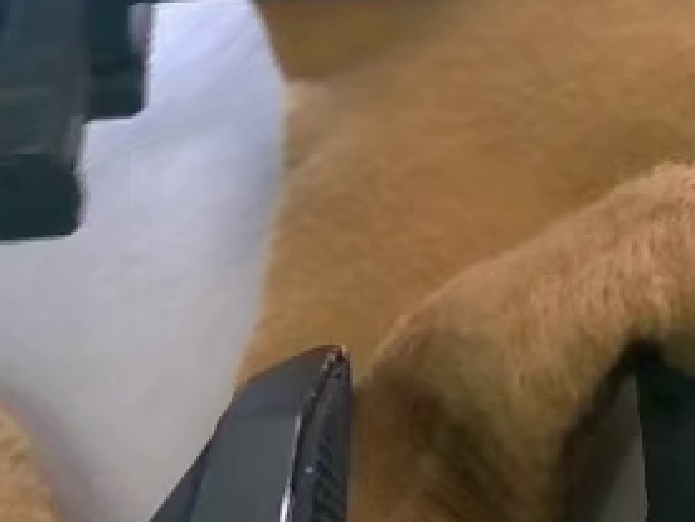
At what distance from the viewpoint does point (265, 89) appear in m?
0.173

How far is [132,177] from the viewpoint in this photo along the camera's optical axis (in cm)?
18.0

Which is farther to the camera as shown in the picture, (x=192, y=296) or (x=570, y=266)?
(x=192, y=296)

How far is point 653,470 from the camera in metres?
0.082

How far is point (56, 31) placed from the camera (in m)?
0.126

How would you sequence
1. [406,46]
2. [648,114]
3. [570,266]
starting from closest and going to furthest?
1. [570,266]
2. [648,114]
3. [406,46]

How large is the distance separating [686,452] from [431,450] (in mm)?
26

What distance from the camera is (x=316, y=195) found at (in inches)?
5.06

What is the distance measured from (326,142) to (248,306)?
32 millimetres

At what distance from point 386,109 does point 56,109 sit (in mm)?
41

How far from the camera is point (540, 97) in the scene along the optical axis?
0.396 feet

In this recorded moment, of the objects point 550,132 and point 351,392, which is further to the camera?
point 550,132

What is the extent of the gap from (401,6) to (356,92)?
0.73 inches

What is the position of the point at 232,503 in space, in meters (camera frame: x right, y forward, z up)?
(-0.008, 0.070, -0.017)

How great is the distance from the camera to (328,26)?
14.5 cm

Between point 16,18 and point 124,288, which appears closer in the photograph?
point 16,18

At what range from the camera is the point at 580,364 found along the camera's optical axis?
0.267 feet

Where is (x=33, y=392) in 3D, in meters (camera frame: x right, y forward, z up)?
(-0.052, 0.166, -0.022)

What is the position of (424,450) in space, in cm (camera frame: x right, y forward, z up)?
(0.7, 9.4, -1.8)

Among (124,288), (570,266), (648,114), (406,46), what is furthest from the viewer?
(124,288)

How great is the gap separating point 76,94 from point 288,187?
0.029 metres

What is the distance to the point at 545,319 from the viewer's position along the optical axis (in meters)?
0.083
